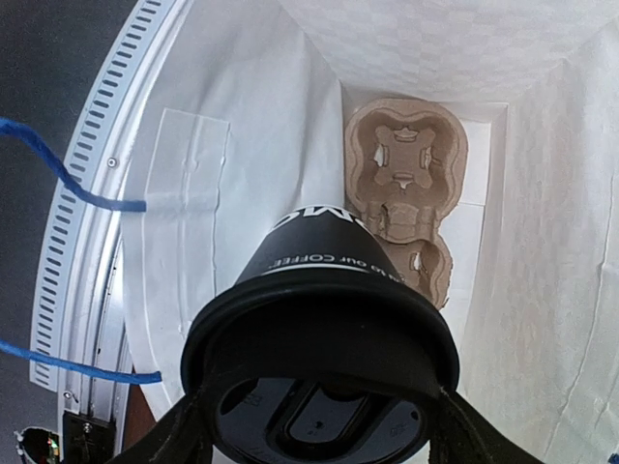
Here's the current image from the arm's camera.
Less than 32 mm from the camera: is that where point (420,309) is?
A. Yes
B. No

B

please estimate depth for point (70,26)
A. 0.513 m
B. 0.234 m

B

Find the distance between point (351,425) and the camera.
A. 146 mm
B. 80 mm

B

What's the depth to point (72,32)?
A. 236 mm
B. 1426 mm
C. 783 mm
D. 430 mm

A

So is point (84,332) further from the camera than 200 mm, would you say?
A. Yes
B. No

A

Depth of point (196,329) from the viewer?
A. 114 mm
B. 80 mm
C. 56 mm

B

